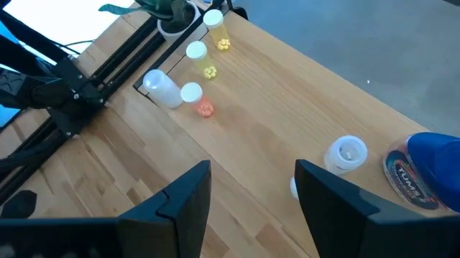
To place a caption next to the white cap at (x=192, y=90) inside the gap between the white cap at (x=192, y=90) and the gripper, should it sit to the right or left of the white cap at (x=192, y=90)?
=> Right
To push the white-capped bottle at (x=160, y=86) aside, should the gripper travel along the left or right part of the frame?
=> Left
